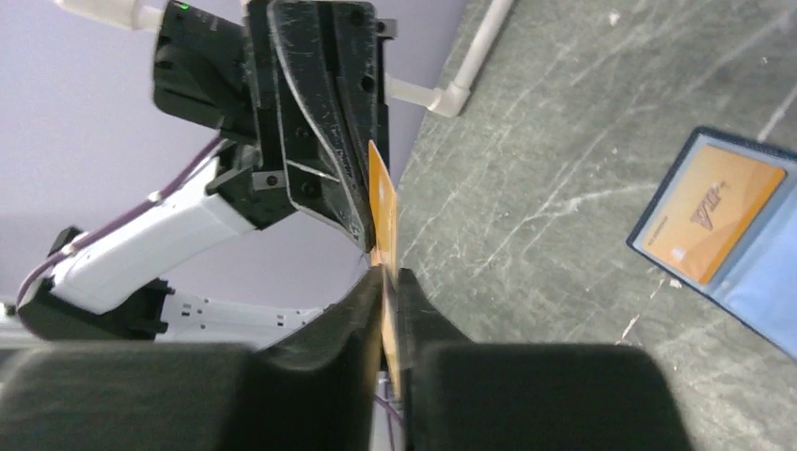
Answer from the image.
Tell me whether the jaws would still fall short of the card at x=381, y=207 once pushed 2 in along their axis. No
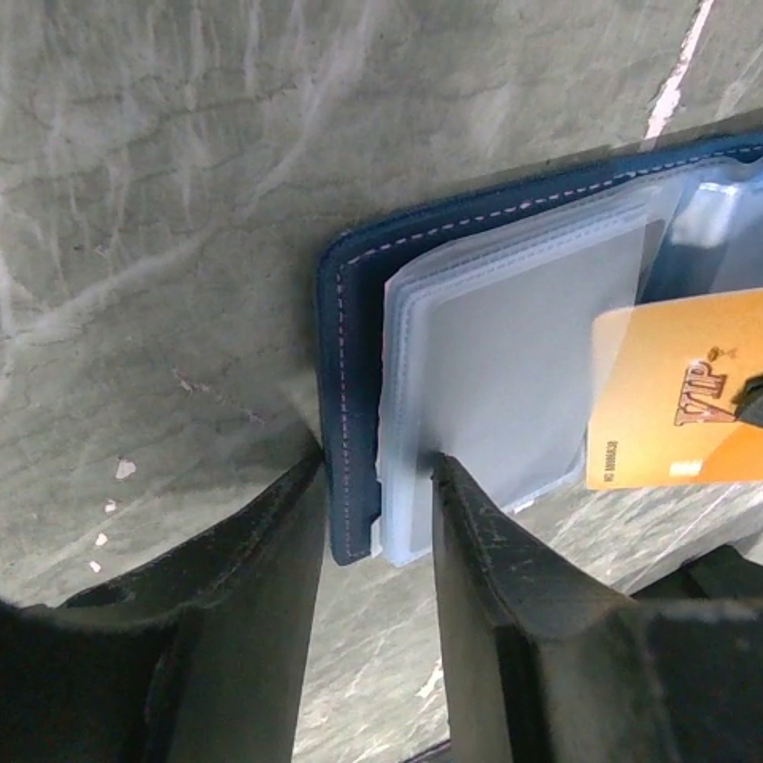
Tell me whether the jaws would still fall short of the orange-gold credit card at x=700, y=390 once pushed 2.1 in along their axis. No
